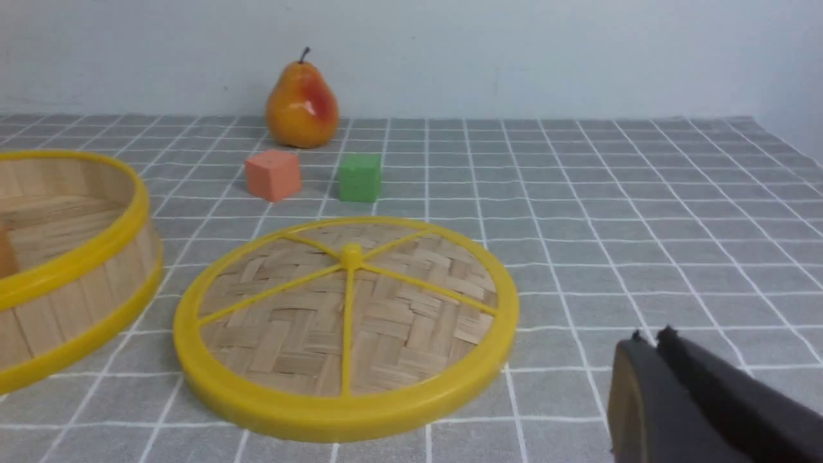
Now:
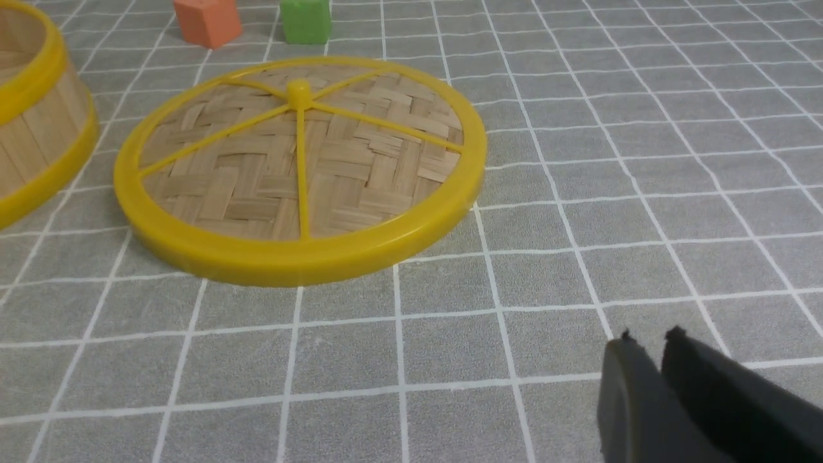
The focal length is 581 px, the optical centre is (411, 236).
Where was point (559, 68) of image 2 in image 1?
[587, 236]
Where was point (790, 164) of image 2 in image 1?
[812, 342]
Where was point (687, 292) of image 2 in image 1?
out of view
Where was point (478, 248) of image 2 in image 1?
[509, 412]
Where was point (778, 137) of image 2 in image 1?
[800, 313]
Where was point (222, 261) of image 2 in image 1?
[266, 413]
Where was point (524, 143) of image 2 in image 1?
[554, 306]
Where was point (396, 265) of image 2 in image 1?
[429, 425]
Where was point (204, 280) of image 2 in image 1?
[246, 431]
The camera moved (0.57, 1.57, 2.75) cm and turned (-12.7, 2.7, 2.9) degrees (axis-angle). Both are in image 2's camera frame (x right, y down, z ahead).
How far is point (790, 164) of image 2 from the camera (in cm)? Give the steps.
Same point in image 1: (812, 342)
Lens distortion: small
With the camera's turn undone = (812, 342) rotated by (12.7, -2.7, -2.9) degrees = (770, 192)
Parallax in y = 192 - 164 = 28 px
Pixels from centre = 192 - 236 = -44 px
Depth = (focal length * move down - pixels from centre * move ahead) / parallax = (581 * 1.57 - (-44) * 2.75) / 28 = (912.17 - (-121)) / 28 = 1033.17 / 28 = 36.9 cm
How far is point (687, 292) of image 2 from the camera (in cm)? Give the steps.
Same point in image 1: out of view, so can't triangulate
Estimated depth ≈ 28.9 cm
